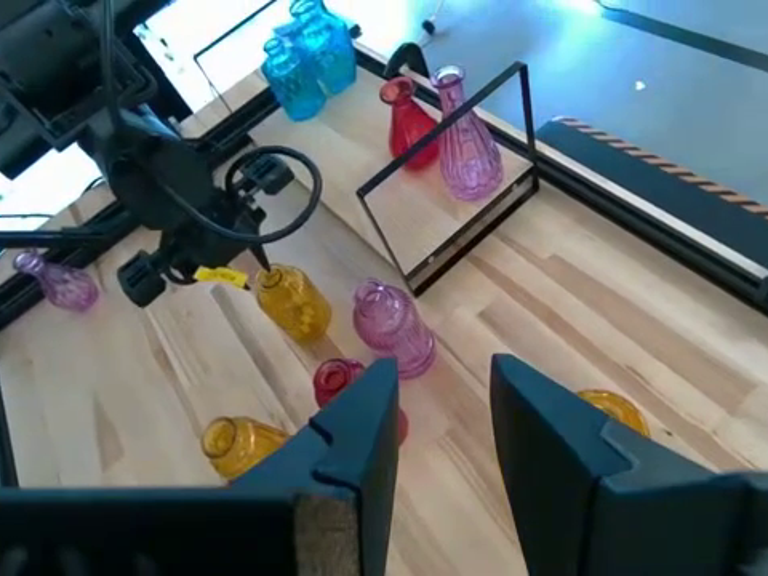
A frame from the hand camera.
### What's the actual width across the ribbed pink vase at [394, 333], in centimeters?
Around 5.7 cm

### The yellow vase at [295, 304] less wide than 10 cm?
Yes

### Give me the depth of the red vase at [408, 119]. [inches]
Around 23.1 in

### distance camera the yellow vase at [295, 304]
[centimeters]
Around 55.5 cm

